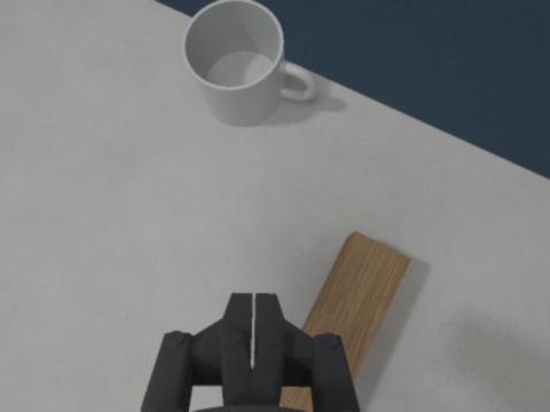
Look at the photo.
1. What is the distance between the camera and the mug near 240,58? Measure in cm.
41.8
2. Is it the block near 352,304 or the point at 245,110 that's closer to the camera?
block near 352,304
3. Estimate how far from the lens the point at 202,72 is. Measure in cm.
40.1
